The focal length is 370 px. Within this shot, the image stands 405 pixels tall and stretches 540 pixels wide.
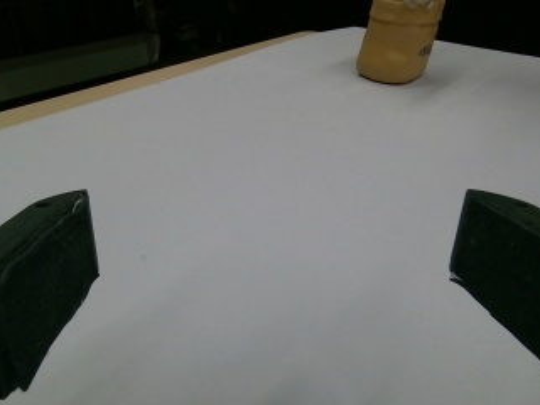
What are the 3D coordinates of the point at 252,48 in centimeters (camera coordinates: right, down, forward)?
(-2.9, -24.8, 58.6)

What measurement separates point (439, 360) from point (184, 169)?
0.192 meters

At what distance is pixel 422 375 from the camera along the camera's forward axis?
146 mm

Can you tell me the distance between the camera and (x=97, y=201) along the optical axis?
0.750 feet

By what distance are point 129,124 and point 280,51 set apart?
0.897ft

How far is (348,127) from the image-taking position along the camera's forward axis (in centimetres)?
32.1

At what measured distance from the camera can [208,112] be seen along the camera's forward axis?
0.343 meters

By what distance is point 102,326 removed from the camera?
0.517 ft

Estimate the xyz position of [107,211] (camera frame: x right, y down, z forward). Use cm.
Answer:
(-10.1, 0.6, 22.2)

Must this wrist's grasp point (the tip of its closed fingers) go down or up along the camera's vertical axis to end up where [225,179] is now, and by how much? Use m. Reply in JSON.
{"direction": "up", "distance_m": 0.023}

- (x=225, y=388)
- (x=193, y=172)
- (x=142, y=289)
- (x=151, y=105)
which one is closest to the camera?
(x=225, y=388)

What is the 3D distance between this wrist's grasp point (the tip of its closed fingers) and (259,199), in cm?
12.3

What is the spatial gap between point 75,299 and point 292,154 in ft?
0.723

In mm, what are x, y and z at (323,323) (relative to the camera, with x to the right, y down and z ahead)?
(23, 54, 164)

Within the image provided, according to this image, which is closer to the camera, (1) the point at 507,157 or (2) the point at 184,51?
(1) the point at 507,157

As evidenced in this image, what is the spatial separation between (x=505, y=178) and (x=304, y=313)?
188 mm

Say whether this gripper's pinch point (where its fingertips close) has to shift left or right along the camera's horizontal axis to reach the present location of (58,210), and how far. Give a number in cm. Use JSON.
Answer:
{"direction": "left", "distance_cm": 4.8}

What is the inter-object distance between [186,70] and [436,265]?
421 millimetres

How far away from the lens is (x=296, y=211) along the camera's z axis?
0.745 feet

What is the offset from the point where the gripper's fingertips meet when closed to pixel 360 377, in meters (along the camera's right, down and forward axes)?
(0.032, 0.061, 0.031)

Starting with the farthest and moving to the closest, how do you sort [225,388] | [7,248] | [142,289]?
[142,289] > [225,388] > [7,248]

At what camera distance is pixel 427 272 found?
0.190 m

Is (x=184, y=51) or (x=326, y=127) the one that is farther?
(x=184, y=51)

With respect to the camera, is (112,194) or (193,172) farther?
(193,172)

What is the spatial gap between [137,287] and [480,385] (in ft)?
0.496

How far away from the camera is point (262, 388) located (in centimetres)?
13.9

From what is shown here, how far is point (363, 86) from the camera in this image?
0.401 m
